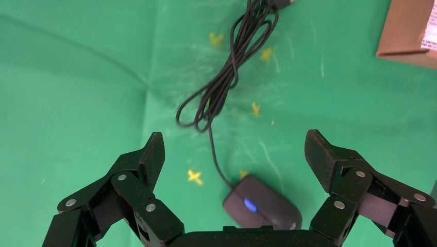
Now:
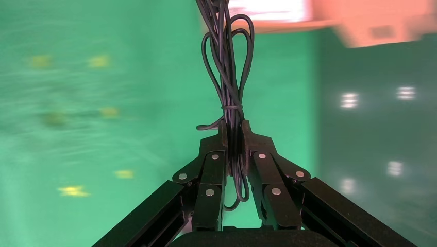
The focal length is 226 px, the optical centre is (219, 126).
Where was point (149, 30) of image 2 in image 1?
[340, 37]
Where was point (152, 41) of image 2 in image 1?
[338, 50]
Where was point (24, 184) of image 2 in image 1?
[179, 160]
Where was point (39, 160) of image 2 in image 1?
[199, 141]
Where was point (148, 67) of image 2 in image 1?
[324, 76]
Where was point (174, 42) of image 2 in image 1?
[357, 57]
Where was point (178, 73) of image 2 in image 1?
[347, 91]
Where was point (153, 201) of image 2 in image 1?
on the gripper
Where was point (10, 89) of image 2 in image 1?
[205, 65]
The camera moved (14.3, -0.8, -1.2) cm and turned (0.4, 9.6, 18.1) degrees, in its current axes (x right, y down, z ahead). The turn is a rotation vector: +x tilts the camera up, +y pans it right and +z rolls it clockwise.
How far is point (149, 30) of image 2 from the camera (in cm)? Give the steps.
Same point in image 1: (340, 37)
Lens distortion: small
Corrected for the turn = (340, 37) rotated by (-0.4, -9.6, -18.1) degrees = (265, 19)
Disparity in x = 265 - 149 = 116 px
Pixels from centre = 265 - 219 = 46 px
Depth = (focal length * move right - pixels from centre * move ahead) / disparity = (226 * 14.3 - 46 * (-1.2)) / 116 = (3231.8 - (-55.2)) / 116 = 3287 / 116 = 28.3 cm
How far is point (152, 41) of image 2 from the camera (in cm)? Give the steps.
Same point in image 1: (338, 50)
Lens distortion: small
Corrected for the turn = (338, 50) rotated by (-0.4, -9.6, -18.1) degrees = (267, 31)
Disparity in x = 267 - 152 = 115 px
Pixels from centre = 267 - 219 = 48 px
Depth = (focal length * move right - pixels from centre * move ahead) / disparity = (226 * 14.3 - 48 * (-1.2)) / 115 = (3231.8 - (-57.6)) / 115 = 3289.4 / 115 = 28.6 cm
